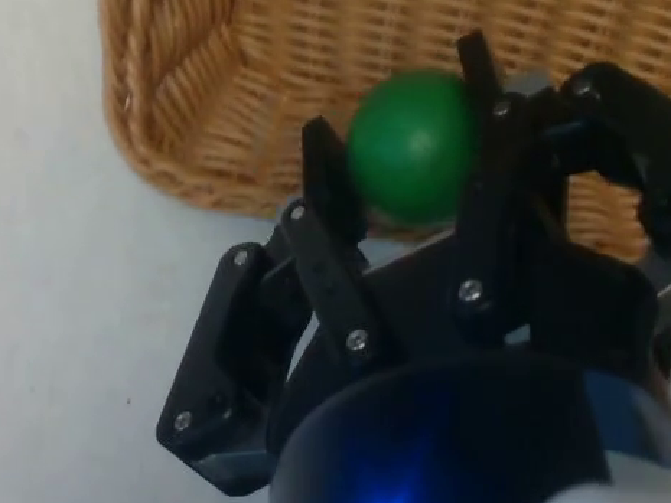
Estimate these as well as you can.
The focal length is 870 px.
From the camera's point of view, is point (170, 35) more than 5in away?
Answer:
yes
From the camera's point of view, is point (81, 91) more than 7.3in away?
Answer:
yes
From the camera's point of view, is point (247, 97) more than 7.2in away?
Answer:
yes
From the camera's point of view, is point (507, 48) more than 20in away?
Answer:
no
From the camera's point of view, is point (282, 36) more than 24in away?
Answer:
no
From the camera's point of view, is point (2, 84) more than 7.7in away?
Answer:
yes
